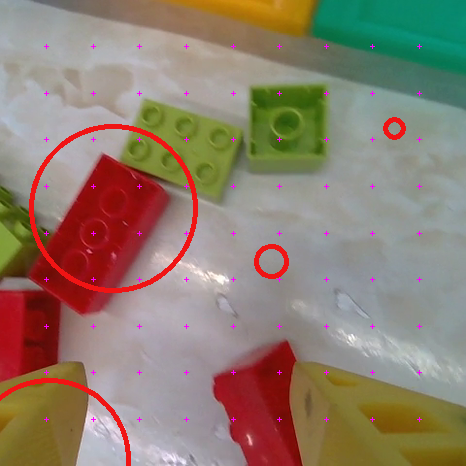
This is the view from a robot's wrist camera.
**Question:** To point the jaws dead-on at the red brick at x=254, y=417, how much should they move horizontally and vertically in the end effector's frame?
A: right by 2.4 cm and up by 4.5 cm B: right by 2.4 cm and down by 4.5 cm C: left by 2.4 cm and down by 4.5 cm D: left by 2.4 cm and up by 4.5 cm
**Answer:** B

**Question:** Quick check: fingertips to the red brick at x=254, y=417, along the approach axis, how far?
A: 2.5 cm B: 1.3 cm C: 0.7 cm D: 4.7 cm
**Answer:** A

